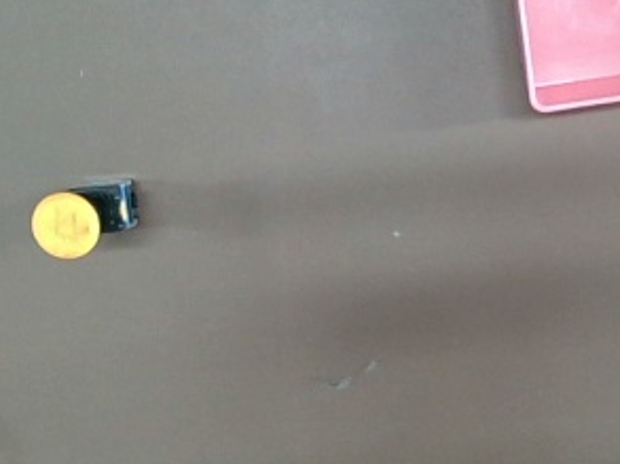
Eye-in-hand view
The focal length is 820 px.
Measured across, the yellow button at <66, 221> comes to 3.9 centimeters.
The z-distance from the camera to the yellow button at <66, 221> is 46.7 centimeters.
